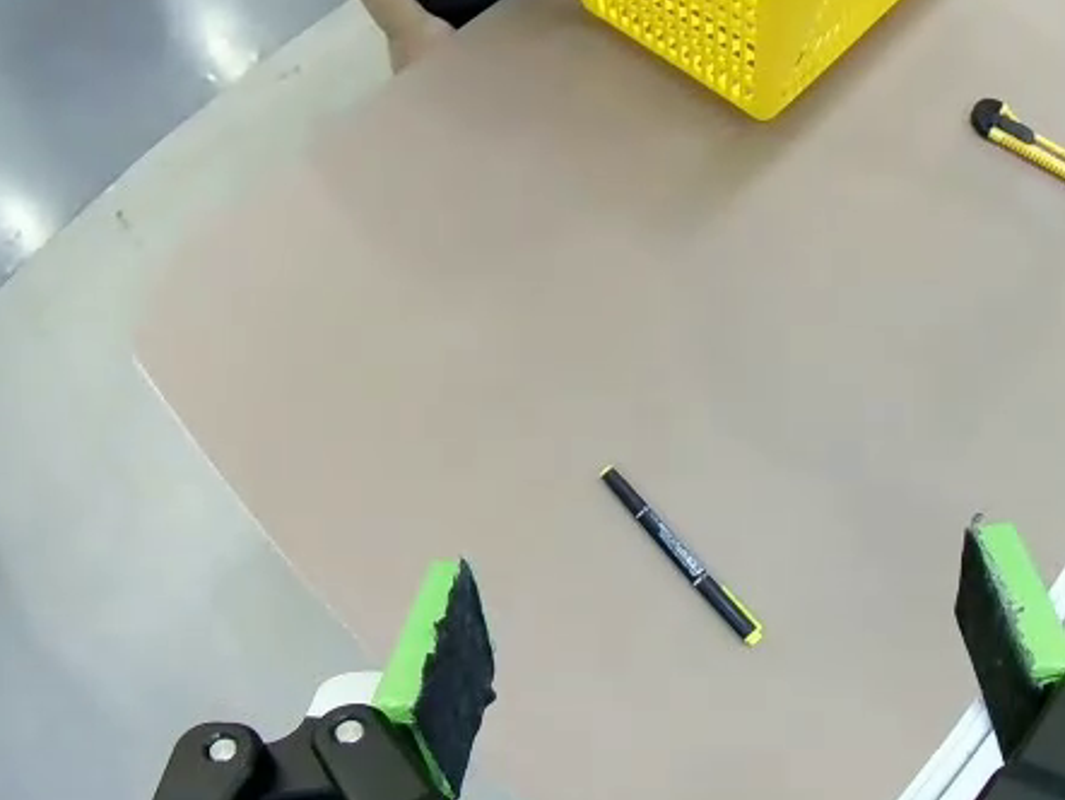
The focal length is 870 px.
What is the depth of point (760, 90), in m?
0.588
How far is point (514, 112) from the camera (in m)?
0.635
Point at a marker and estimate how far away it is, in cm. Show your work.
Location: (695, 569)
Endpoints: (603, 473), (759, 640)
Apparent size = √((759 − 603)² + (640 − 473)²) = 229 px
Physical size ≈ 13.4 cm
Depth = focal length × physical size ÷ apparent size = 870 × 13.4 ÷ 229 = 50.9 cm
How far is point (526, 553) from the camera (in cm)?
48.9
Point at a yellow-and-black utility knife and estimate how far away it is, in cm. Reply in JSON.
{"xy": [993, 119], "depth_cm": 63.5}
